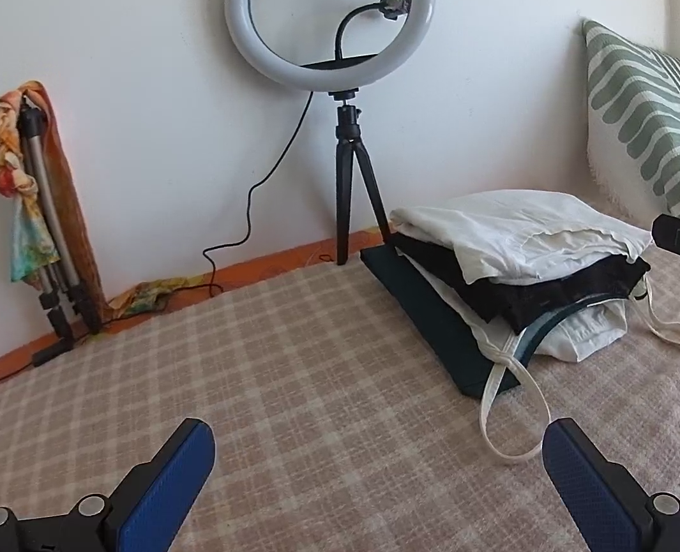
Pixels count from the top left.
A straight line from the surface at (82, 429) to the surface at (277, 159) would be 39.9cm long.
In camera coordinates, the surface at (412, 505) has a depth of 21.3cm.
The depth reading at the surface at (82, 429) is 29.5cm.
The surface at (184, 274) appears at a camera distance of 52.1cm.
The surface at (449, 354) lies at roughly 31.3cm from the camera.
